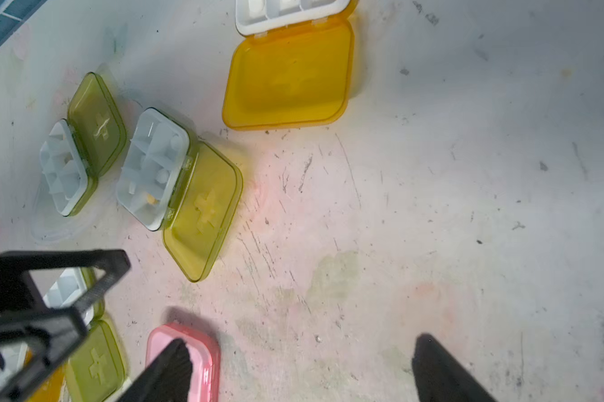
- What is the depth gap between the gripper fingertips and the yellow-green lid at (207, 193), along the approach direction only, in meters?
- Something like 0.166 meters.
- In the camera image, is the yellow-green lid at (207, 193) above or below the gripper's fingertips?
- The yellow-green lid at (207, 193) appears above the gripper's fingertips in the camera image.
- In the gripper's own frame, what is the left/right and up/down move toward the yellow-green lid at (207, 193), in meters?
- You'd move 0.076 meters to the left and 0.044 meters down.
